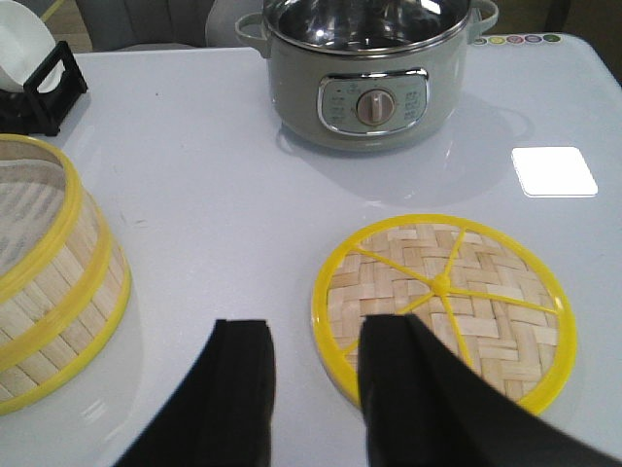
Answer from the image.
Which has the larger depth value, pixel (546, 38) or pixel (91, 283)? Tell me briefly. Pixel (546, 38) sits farther back.
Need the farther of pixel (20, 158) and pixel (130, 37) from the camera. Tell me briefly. Pixel (130, 37) is further away.
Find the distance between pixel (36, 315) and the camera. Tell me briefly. Roughly 35.8 centimeters.
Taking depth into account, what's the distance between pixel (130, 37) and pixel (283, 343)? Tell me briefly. ~130.9 centimeters
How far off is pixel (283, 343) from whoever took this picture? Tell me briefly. Its depth is about 42.6 centimeters.
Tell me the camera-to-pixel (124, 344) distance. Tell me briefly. 43.2 centimeters, roughly.
